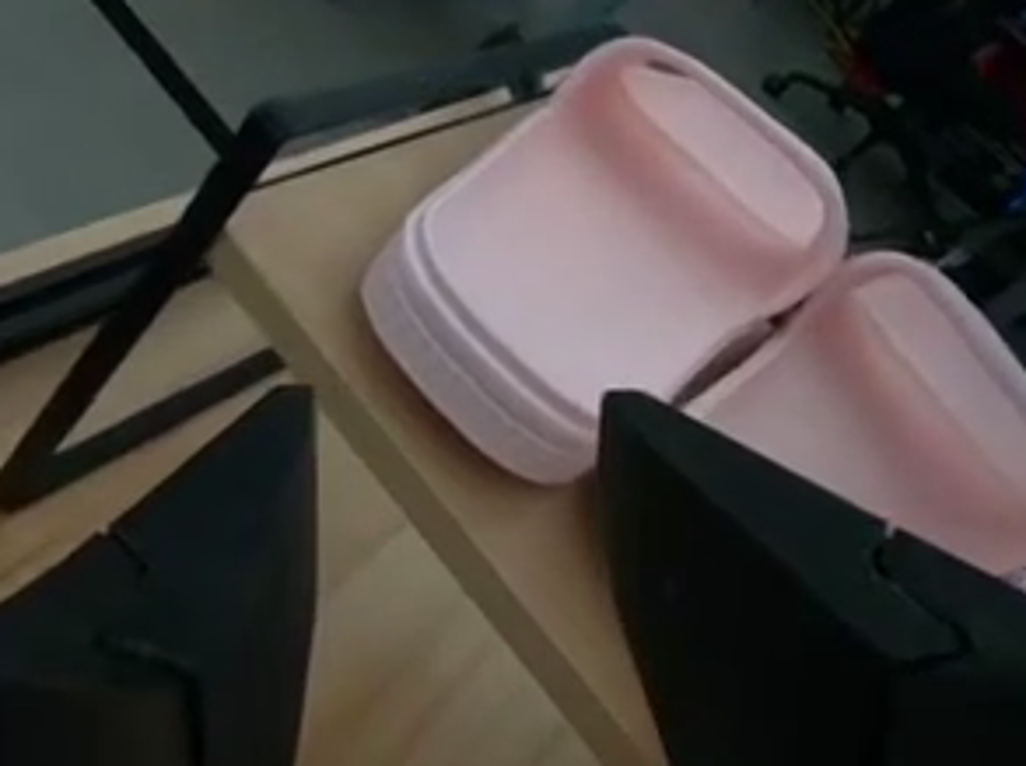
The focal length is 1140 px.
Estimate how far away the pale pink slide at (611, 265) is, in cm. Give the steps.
True size ≈ 8.5 cm
Endpoints: (501, 141), (706, 372)
Size in pixels = √((706 − 501)² + (372 − 141)²) = 309 px
Distance from the camera = focal length × true size ÷ size in pixels = 1140 × 8.5 ÷ 309 = 31.4 cm
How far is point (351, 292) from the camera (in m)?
0.292
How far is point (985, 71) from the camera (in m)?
3.755
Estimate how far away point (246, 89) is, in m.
2.243
